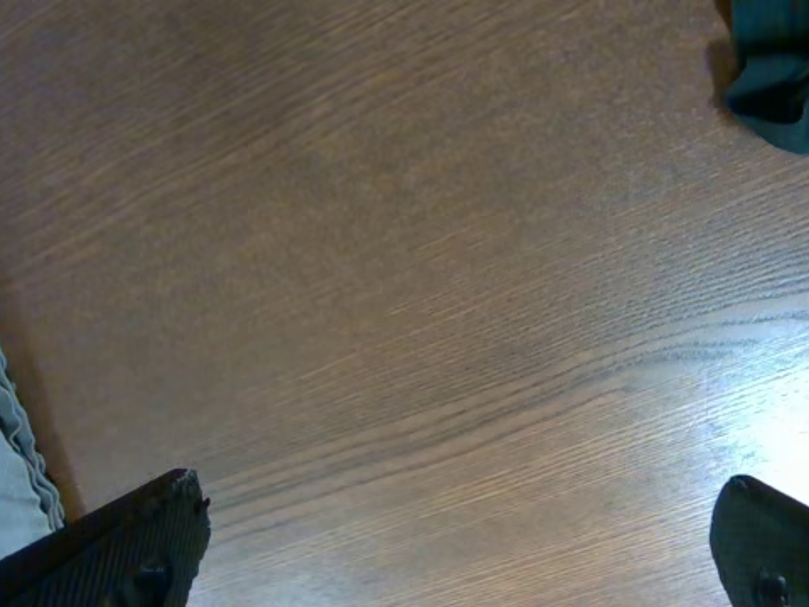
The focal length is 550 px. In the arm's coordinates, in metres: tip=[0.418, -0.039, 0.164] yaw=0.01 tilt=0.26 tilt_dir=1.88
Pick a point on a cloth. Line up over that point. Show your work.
Cloth: pixel (794, 98)
Going straight down, the gripper lands at: (488, 308)
Offset right in the picture: about 0.125 m
Offset up in the picture: about 0.094 m
Picture right, in the arm's axes = (cos(yaw), sin(yaw)) = (cos(0.01), sin(0.01)) = (1.000, 0.010)
Picture up, in the arm's axes = (-sin(yaw), cos(yaw)) = (-0.010, 1.000)
Move = offset right * picture right + offset up * picture up = 0.125 * (1.000, 0.010) + 0.094 * (-0.010, 1.000) = (0.124, 0.095) m
New position = tip + move = (0.418, -0.039) + (0.124, 0.095) = (0.542, 0.056) m
Distance to move = sqrt(0.124^2 + 0.095^2) = 0.156 m
Lined up before moving (within 0.02 m)? 0.156 >= 0.02, so no
